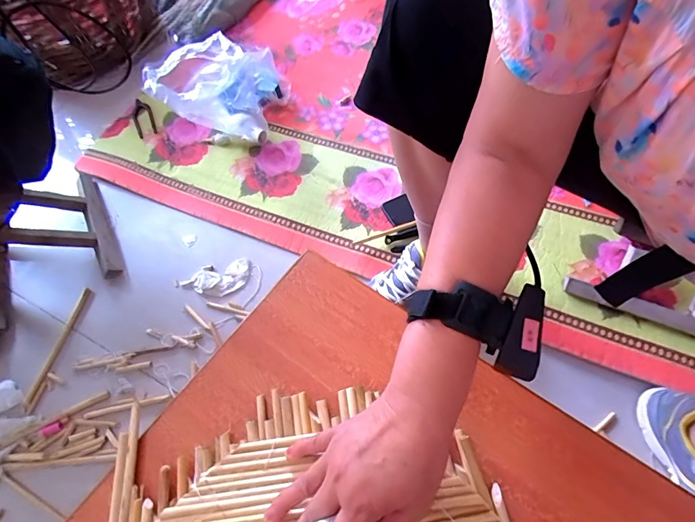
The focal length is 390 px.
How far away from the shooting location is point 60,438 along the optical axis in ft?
1.973

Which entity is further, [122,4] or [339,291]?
[122,4]

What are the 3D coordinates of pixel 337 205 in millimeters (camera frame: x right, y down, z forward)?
(-20, -111, 777)

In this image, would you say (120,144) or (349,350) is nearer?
(349,350)

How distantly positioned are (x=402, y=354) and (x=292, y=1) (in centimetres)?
114.1

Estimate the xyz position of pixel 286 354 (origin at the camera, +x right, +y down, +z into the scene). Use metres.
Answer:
(-0.064, 0.098, 0.408)

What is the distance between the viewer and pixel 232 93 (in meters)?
0.819

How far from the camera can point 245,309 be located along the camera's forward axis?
2.286ft

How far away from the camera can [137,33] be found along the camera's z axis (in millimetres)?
1033

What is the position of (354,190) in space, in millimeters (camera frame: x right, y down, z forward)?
(14, -144, 794)

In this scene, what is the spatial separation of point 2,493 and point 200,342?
0.344 m

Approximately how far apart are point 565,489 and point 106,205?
0.892 meters

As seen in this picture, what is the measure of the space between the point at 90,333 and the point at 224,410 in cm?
43.8

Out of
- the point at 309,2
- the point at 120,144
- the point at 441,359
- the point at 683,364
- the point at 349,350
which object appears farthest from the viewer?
the point at 309,2

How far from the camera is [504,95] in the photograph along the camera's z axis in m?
0.257

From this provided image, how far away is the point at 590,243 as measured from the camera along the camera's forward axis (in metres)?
0.701

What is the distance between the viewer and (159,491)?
35.5 centimetres

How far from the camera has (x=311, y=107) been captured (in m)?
0.883

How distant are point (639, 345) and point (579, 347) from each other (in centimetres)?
8.9

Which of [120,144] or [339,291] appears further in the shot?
[120,144]

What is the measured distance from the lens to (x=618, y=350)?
609 mm

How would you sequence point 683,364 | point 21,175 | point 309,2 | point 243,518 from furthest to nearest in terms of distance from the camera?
point 309,2 → point 683,364 → point 21,175 → point 243,518

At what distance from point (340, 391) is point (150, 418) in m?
0.393
